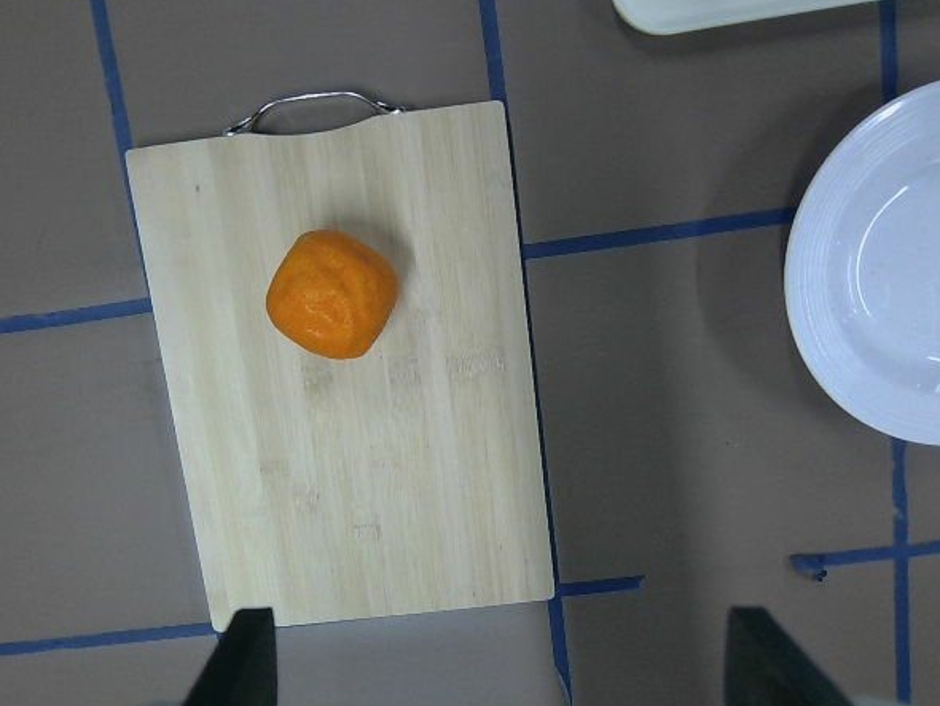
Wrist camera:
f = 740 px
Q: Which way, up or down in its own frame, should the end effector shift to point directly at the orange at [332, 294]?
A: Up.
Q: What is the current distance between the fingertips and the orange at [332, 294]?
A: 0.272m.
